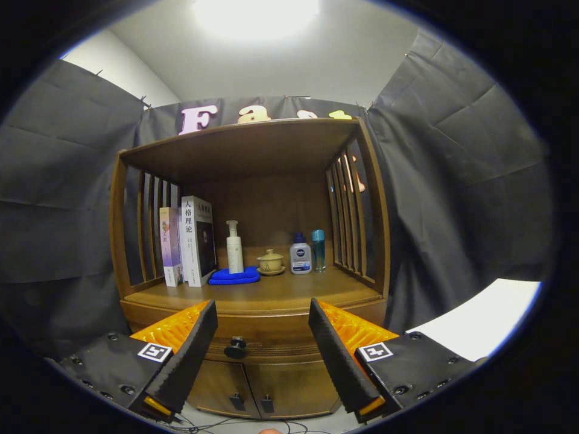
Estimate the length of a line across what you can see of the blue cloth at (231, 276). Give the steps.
Actual size ≈ 12.9 cm
Endpoints: (210, 278), (259, 274)
Size in pixels = sqrt((259 - 210)^2 + (278 - 274)^2) = 49 px
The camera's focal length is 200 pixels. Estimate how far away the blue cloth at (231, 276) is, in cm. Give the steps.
Distance from the camera = focal length * actual size / size in pixels = 200 * 12.9 / 49 = 52.7 cm
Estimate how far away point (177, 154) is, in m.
0.415
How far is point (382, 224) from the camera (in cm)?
29.1
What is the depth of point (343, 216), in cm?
50.5
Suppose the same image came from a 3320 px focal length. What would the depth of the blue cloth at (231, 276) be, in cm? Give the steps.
Distance from the camera = focal length * actual size / size in pixels = 3320 * 12.9 / 49 = 874.0 cm
